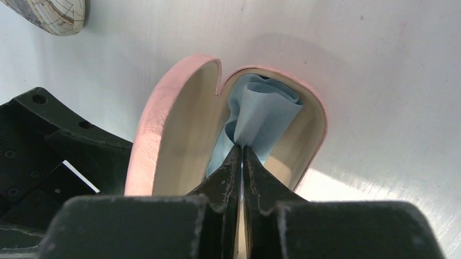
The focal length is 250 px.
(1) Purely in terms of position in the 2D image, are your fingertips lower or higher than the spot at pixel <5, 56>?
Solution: lower
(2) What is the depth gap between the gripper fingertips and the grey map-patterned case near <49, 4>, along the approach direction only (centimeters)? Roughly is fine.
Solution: 10 cm
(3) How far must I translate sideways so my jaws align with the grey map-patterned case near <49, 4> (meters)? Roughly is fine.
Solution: 0.14 m to the left
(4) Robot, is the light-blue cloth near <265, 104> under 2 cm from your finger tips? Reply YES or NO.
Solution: NO
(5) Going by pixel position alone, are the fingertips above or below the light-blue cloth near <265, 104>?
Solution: below
